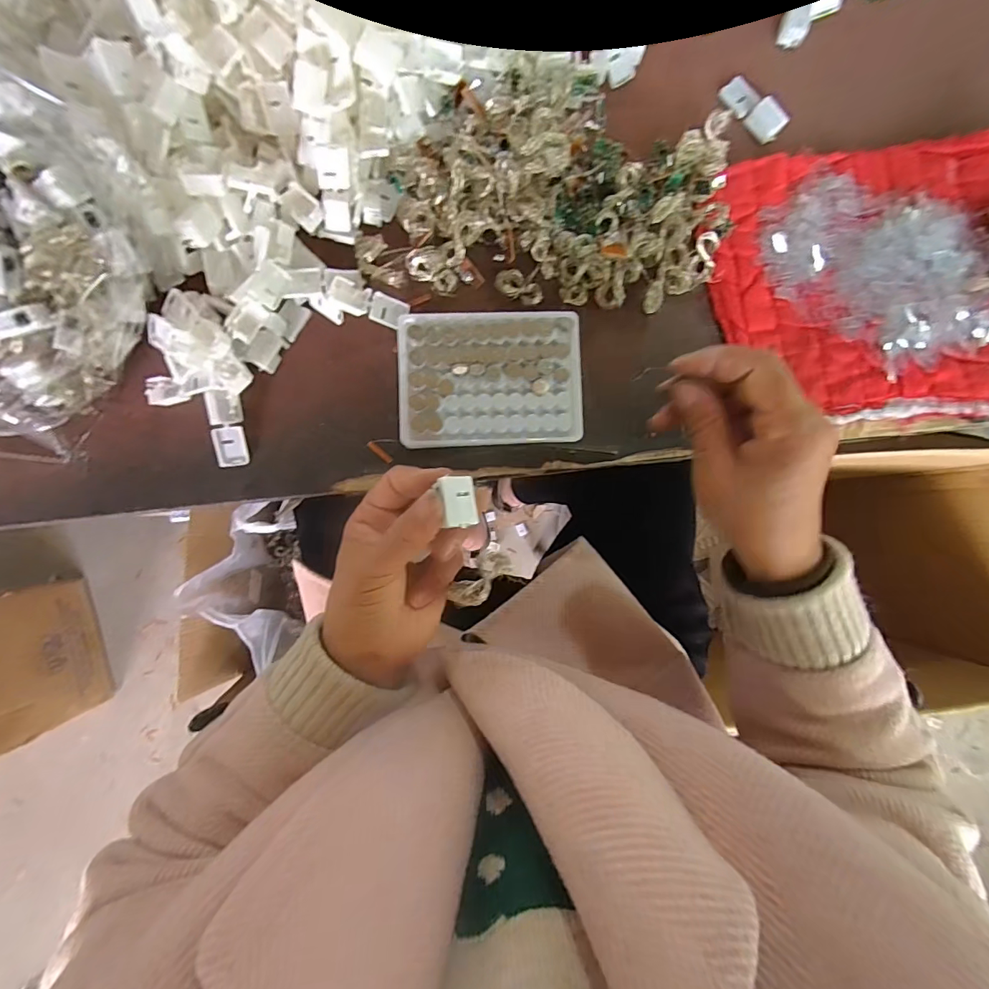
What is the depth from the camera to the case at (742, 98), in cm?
36.6
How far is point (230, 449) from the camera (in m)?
0.326
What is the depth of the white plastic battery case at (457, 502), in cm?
24.8
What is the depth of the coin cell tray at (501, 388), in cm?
33.6
